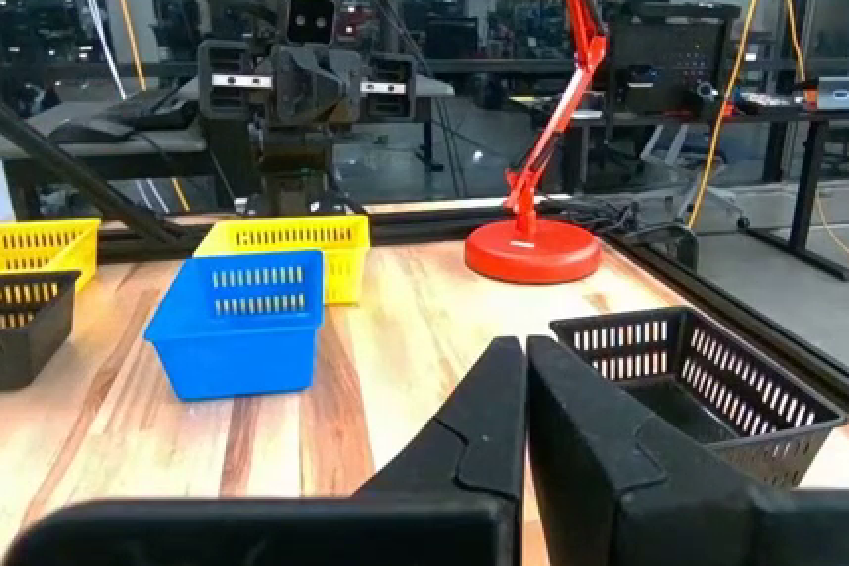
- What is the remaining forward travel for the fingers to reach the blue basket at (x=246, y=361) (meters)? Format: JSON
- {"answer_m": 0.289}
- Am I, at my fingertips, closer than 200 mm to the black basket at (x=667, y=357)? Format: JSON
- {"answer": false}
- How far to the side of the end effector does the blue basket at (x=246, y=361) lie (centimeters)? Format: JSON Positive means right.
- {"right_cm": -16.4}
